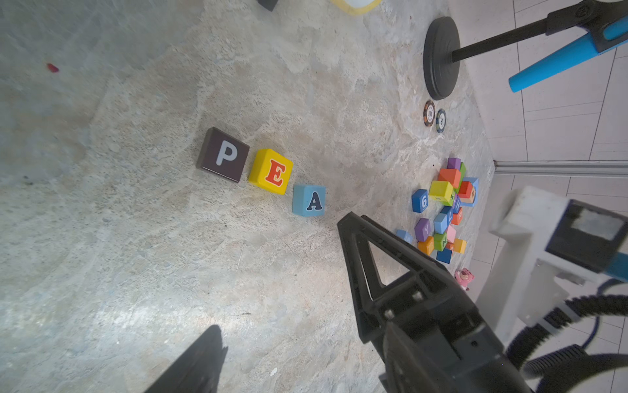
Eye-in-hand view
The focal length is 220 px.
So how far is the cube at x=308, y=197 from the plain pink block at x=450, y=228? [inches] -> Close to 17.0 inches.
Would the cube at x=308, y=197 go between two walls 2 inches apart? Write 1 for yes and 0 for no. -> 1
